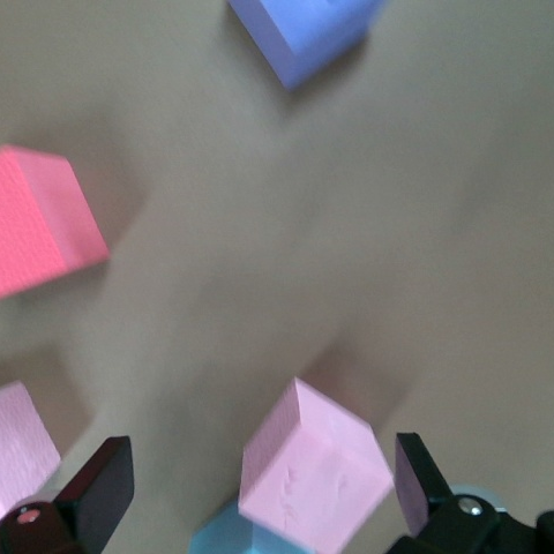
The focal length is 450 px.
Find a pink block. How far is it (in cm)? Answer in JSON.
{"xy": [315, 468], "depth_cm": 23.8}
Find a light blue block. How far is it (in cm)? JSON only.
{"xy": [299, 35], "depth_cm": 20.1}
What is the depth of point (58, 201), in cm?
22.6
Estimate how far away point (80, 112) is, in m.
0.254
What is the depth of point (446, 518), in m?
0.100
